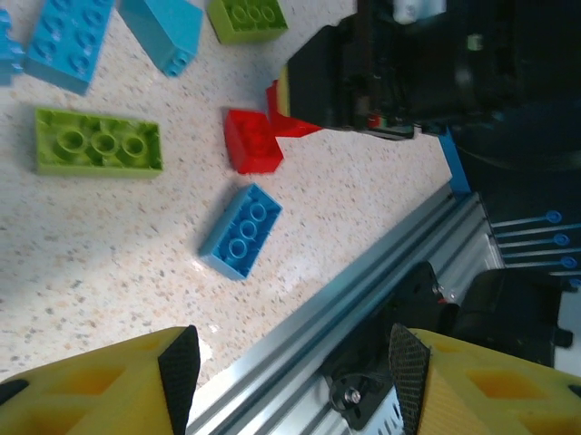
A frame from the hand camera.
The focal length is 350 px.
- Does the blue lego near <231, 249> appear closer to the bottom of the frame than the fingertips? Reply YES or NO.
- NO
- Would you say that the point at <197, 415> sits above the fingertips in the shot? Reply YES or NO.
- NO
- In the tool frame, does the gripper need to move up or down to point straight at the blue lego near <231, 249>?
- Down
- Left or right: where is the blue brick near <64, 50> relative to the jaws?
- Left
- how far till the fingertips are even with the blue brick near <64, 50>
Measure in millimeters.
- 146 millimeters
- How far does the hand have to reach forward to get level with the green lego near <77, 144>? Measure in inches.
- 4.7 inches
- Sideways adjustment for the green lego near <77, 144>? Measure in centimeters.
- 12.1 centimeters to the left
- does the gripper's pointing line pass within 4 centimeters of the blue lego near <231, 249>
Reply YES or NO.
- NO
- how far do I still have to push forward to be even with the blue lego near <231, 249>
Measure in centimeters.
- 13.3 centimeters
